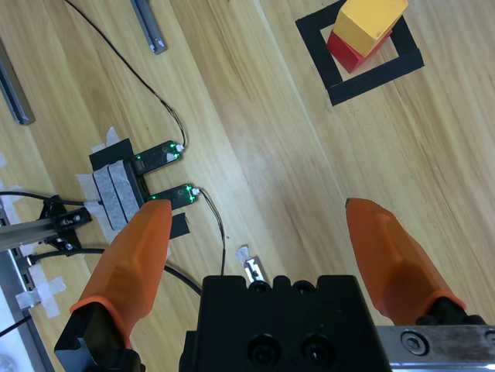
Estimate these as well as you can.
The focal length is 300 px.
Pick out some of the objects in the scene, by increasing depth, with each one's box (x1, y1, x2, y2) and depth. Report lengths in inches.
yellow block: [333, 0, 408, 57]; 9.7 in
red block: [327, 30, 391, 73]; 11.9 in
small metal connector: [236, 245, 266, 283]; 13.7 in
green-lit black circuit board: [147, 184, 197, 210]; 13.8 in
green-lit black circuit board: [131, 141, 182, 175]; 13.8 in
black metal bracket: [39, 195, 92, 250]; 14.0 in

